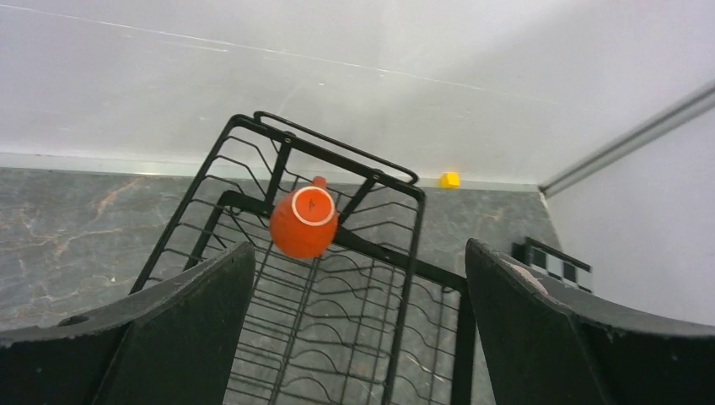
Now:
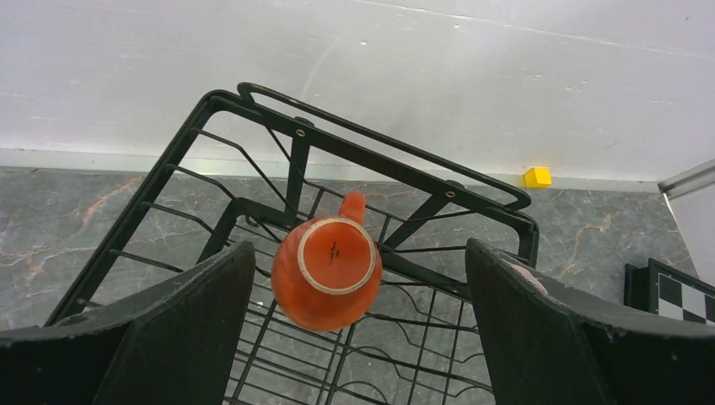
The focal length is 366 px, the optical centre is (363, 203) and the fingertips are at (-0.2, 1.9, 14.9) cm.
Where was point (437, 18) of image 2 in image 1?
[368, 70]
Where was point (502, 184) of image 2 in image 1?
[405, 169]
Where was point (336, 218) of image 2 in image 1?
[312, 187]
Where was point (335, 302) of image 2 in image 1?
[313, 231]
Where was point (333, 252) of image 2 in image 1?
[311, 204]
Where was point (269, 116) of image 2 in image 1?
[270, 130]
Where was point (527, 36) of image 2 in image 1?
[426, 83]
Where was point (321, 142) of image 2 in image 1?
[299, 146]
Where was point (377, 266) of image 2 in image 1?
[335, 215]
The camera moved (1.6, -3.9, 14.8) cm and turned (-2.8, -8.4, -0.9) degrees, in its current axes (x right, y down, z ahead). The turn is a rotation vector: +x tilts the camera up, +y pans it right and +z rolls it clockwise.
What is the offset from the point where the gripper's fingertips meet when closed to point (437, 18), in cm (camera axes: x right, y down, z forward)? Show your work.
Match in image 1: (368, 70)
Lens distortion: small
Corrected for the turn = (368, 70) rotated by (2.8, 8.4, 0.9) degrees = (425, 48)
Disparity in y = 48 - 18 = 30 px
Pixels from centre = 48 - 203 = -155 px
Depth = (focal length * move down - pixels from centre * move ahead) / disparity = (366 * (-3.9) - (-155) * 14.8) / 30 = (-1427.4 - (-2294)) / 30 = 866.6 / 30 = 28.9 cm
Right of the camera = (x - centre x) * depth / focal length = (437 - 363) * 28.9 / 366 = 5.8 cm
Down from the camera = (y - centre y) * depth / focal length = (18 - 203) * 28.9 / 366 = -14.6 cm
Offset = (right, down, depth) - fingertips = (5.8, -14.6, 28.9) - (-0.2, 1.9, 14.9) = (6.0, -16.5, 14.0) cm
Would closing now pinch that exact spot? no
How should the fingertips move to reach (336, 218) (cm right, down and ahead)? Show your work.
Match in image 1: (312, 187)
Lens distortion: small
Corrected for the turn = (312, 187) rotated by (2.8, 8.4, 0.9) degrees = (366, 169)
Disparity in y = 169 - 218 = -49 px
Pixels from centre = 169 - 203 = -34 px
Depth = (focal length * move down - pixels from centre * move ahead) / disparity = (366 * (-3.9) - (-34) * 14.8) / (-49) = (-1427.4 - (-503.2)) / (-49) = -924.2 / (-49) = 18.9 cm
Right of the camera = (x - centre x) * depth / focal length = (336 - 363) * 18.9 / 366 = -1.4 cm
Down from the camera = (y - centre y) * depth / focal length = (218 - 203) * 18.9 / 366 = 0.8 cm
Offset = (right, down, depth) - fingertips = (-1.4, 0.8, 18.9) - (-0.2, 1.9, 14.9) = (-1.2, -1.1, 4.0) cm
Would closing now pinch that exact spot? no
